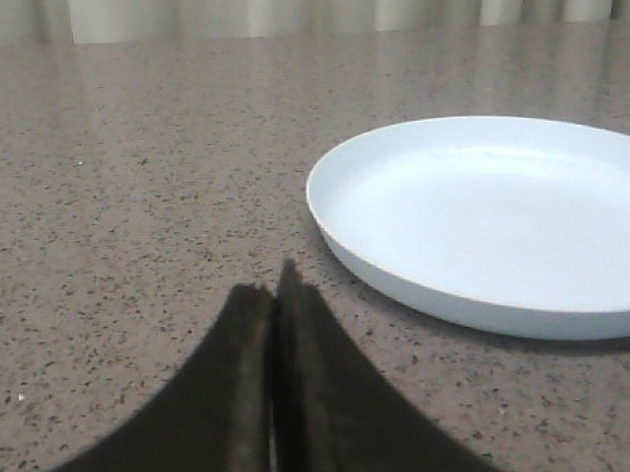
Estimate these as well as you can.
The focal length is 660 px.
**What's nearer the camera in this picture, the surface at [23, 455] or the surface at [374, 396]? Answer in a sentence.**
It looks like the surface at [374, 396] is nearer.

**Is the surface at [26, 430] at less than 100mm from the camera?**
no

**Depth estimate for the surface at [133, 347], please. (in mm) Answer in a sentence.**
I'd say 239mm.

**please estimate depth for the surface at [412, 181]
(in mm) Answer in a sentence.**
The depth is 358mm.

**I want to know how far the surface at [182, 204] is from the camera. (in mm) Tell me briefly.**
338mm, roughly.

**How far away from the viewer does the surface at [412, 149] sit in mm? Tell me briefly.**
373mm from the camera.

